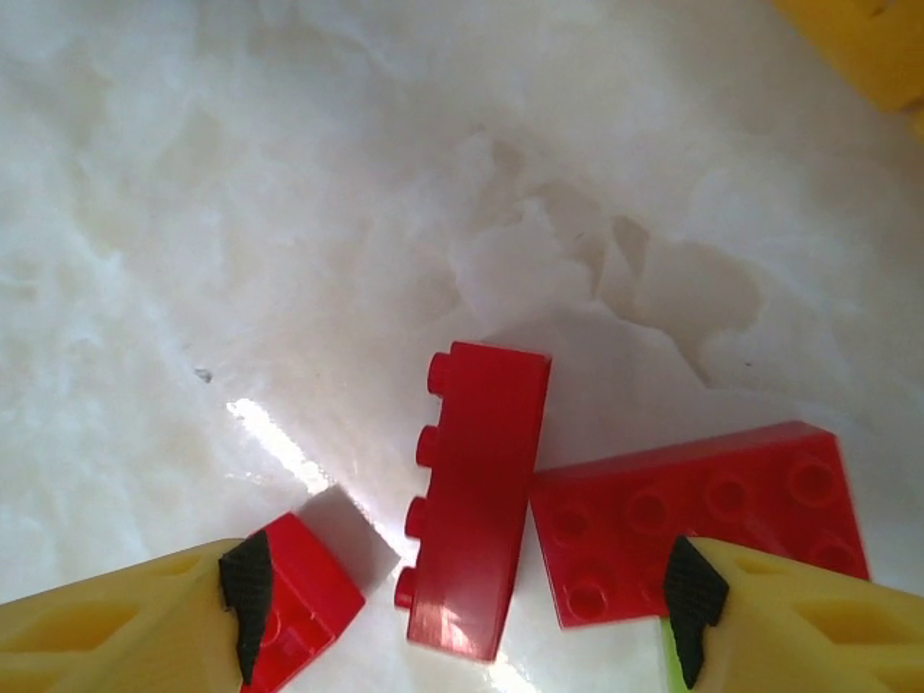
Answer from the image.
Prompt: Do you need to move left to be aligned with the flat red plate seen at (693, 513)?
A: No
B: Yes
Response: A

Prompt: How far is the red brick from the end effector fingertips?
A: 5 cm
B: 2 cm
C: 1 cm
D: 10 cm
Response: B

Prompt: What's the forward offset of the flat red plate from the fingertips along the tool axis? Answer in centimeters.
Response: 2 cm

